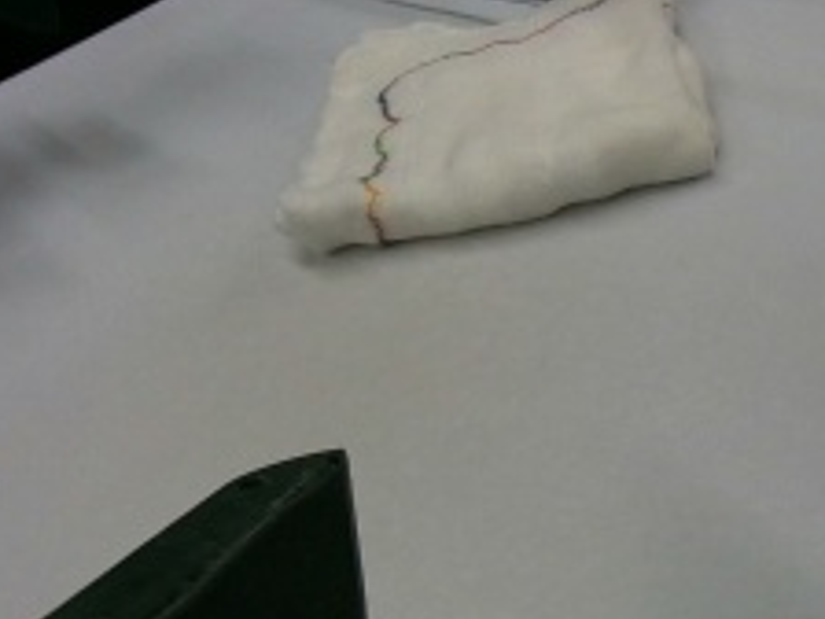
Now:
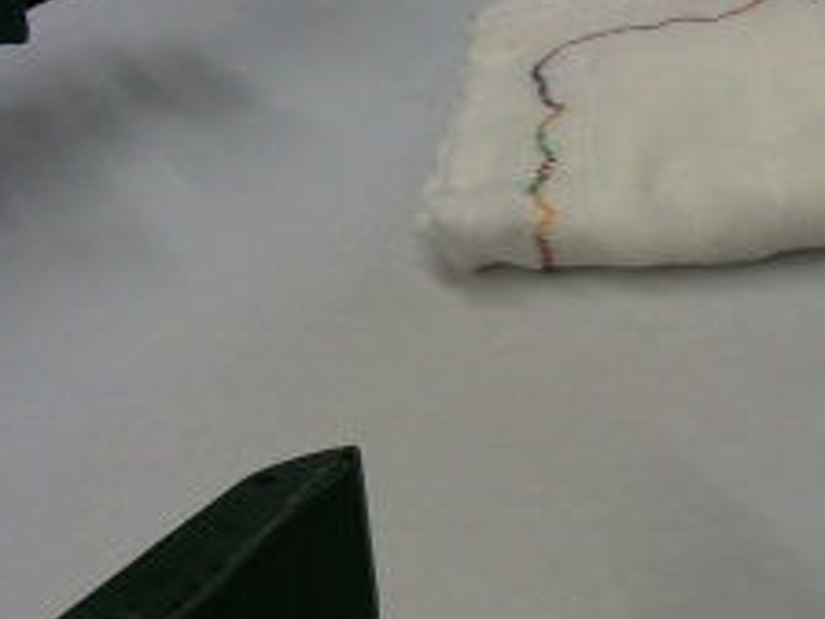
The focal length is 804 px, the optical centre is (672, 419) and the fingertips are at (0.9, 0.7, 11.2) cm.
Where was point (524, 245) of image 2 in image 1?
[360, 224]
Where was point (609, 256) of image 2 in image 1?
[427, 225]
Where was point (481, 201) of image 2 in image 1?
[323, 193]
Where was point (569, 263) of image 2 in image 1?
[400, 236]
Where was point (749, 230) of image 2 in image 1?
[528, 188]
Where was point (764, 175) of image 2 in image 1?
[539, 145]
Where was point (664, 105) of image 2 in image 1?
[474, 106]
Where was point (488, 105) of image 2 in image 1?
[340, 125]
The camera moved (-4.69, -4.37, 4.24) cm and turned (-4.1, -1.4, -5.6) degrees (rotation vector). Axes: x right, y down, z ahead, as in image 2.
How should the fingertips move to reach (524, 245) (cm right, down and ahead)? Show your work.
Same point in image 1: (360, 224)
Lens distortion: small
With the camera's turn undone = (360, 224) rotated by (4.1, 1.4, 5.6) degrees = (399, 135)
Disparity in x = 399 - 524 = -125 px
Pixels from centre = 399 - 672 = -273 px
Depth = (focal length × move right - pixels from centre × move ahead) / disparity = (804 × (-4.69) - (-273) × 4.24) / (-125) = (-3770.76 - (-1157.52)) / (-125) = -2613.24 / (-125) = 20.9 cm
Right of the camera = (x - centre x) × depth / focal length = (524 - 672) × 20.9 / 804 = -3.8 cm
Down from the camera = (y - centre y) × depth / focal length = (245 - 419) × 20.9 / 804 = -4.5 cm
From the fingertips = (right, down, depth) - fingertips = (-3.8, -4.5, 20.9) - (0.9, 0.7, 11.2) = (-4.7, -5.2, 9.7) cm
Would closing now pinch that exact spot? no
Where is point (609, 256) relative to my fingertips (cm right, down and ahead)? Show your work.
Same point in image 1: (427, 225)
Lens distortion: small
With the camera's turn undone = (427, 225) rotated by (4.1, 1.4, 5.6) degrees = (467, 142)
Disparity in x = 467 - 609 = -142 px
Pixels from centre = 467 - 672 = -205 px
Depth = (focal length × move right - pixels from centre × move ahead) / disparity = (804 × (-4.69) - (-205) × 4.24) / (-142) = (-3770.76 - (-869.2)) / (-142) = -2901.56 / (-142) = 20.4 cm
Right of the camera = (x - centre x) × depth / focal length = (609 - 672) × 20.4 / 804 = -1.6 cm
Down from the camera = (y - centre y) × depth / focal length = (256 - 419) × 20.4 / 804 = -4.1 cm
From the fingertips = (right, down, depth) - fingertips = (-1.6, -4.1, 20.4) - (0.9, 0.7, 11.2) = (-2.5, -4.8, 9.2) cm
Would closing now pinch that exact spot? no
